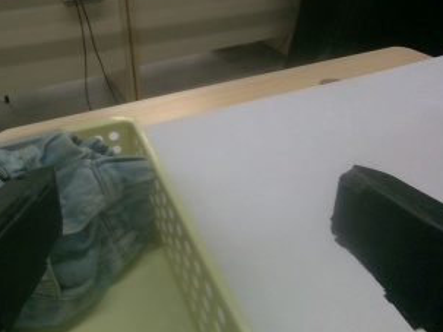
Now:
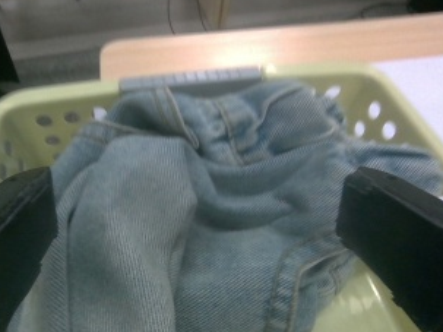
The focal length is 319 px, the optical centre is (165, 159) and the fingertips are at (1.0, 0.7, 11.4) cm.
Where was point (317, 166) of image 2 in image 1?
[76, 174]
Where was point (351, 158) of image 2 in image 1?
[93, 166]
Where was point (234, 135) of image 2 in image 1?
[29, 166]
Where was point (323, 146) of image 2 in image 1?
[80, 163]
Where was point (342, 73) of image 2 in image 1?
[114, 123]
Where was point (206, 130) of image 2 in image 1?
[12, 166]
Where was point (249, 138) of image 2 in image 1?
[36, 166]
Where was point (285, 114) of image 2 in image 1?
[53, 149]
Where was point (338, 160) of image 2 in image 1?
[85, 168]
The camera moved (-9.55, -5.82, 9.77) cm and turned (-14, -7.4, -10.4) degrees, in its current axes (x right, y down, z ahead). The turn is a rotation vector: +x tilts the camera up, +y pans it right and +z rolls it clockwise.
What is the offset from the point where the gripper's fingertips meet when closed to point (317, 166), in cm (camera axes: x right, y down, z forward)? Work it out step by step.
Same point in image 1: (76, 174)
Lens distortion: small
With the camera's turn undone = (76, 174) rotated by (14, 7.4, 10.4) degrees = (123, 83)
Parallax in x = 123 - 317 = -194 px
Pixels from centre = 123 - 165 = -42 px
Depth = (focal length * move right - pixels from centre * move ahead) / parallax = (319 * (-9.55) - (-42) * 9.77) / (-194) = (-3046.45 - (-410.34)) / (-194) = -2636.11 / (-194) = 13.6 cm
Right of the camera = (x - centre x) * depth / focal length = (317 - 165) * 13.6 / 319 = 6.5 cm
Down from the camera = (y - centre y) * depth / focal length = (166 - 159) * 13.6 / 319 = 0.3 cm
Offset = (right, down, depth) - fingertips = (6.5, 0.3, 13.6) - (1.0, 0.7, 11.4) = (5.5, -0.4, 2.2) cm
Would the fingertips close on that exact spot? no
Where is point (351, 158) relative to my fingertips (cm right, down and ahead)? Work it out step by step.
Same point in image 1: (93, 166)
Lens distortion: small
With the camera's turn undone = (93, 166) rotated by (14, 7.4, 10.4) degrees = (141, 78)
Parallax in x = 141 - 351 = -210 px
Pixels from centre = 141 - 165 = -24 px
Depth = (focal length * move right - pixels from centre * move ahead) / parallax = (319 * (-9.55) - (-24) * 9.77) / (-210) = (-3046.45 - (-234.48)) / (-210) = -2811.97 / (-210) = 13.4 cm
Right of the camera = (x - centre x) * depth / focal length = (351 - 165) * 13.4 / 319 = 7.8 cm
Down from the camera = (y - centre y) * depth / focal length = (158 - 159) * 13.4 / 319 = 0.0 cm
Offset = (right, down, depth) - fingertips = (7.8, 0.0, 13.4) - (1.0, 0.7, 11.4) = (6.8, -0.7, 2.0) cm
Would the fingertips close on that exact spot? no
